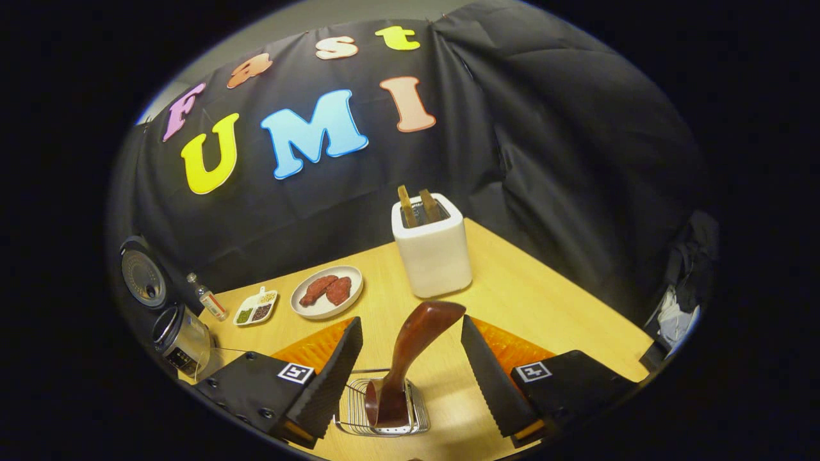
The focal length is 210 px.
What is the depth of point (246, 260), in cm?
63.8
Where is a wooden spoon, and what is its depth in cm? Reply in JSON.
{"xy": [425, 327], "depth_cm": 10.6}
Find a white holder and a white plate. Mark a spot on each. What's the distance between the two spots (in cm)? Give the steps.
White holder: pixel (431, 244), depth ≈ 31.5 cm
White plate: pixel (323, 309), depth ≈ 40.9 cm
Offset in the image plane ≈ 29.2 cm
Depth offset = 40.9 − 31.5 = 9.4 cm
Straight-line distance = √(offset in the image plane² + depth offset²) = √(29.2² + 9.4²) = 30.7 cm
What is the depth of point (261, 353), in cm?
28.4
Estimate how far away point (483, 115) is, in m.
0.720
